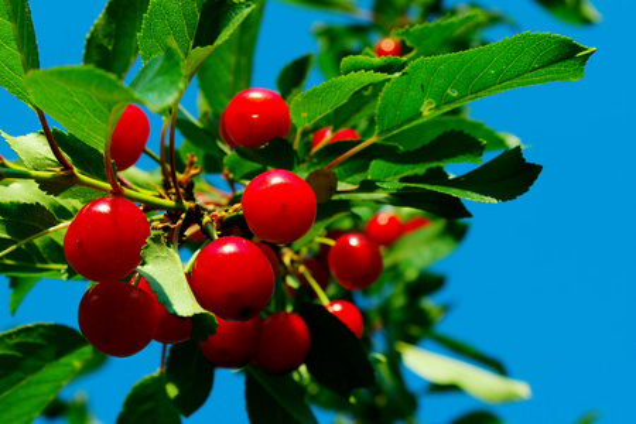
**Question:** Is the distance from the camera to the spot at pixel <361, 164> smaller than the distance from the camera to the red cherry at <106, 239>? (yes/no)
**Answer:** no

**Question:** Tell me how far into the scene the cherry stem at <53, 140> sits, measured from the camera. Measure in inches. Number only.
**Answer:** 8.3

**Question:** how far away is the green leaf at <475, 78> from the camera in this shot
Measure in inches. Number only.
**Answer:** 8.9

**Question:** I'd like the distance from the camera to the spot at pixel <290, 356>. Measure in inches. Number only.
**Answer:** 9.4

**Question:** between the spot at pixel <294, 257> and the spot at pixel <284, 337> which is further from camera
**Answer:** spot at pixel <294, 257>

